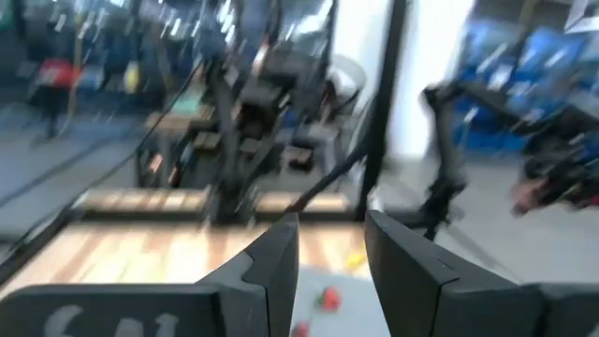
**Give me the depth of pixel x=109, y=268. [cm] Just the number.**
57

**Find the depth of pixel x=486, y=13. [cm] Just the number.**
459

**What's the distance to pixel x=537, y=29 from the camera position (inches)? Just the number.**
179

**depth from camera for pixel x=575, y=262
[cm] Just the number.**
243

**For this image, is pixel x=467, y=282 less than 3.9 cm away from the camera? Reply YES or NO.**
NO

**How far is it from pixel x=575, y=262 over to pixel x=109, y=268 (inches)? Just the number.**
127

